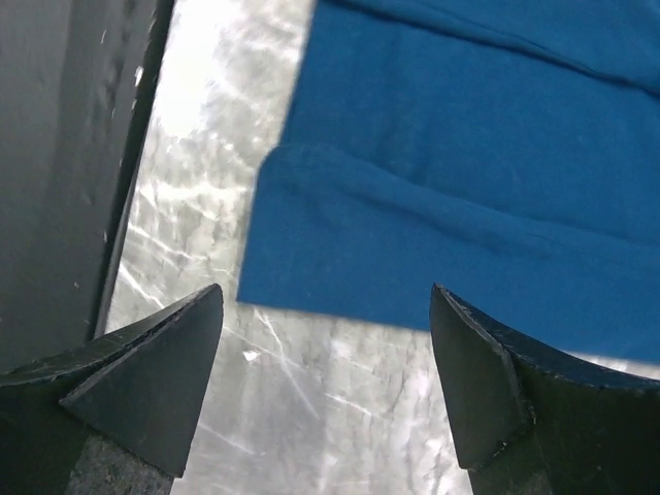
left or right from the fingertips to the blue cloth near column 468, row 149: right
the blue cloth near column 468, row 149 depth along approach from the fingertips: 10.9 centimeters
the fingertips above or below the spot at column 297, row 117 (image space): below
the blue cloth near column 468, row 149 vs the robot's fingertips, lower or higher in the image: higher
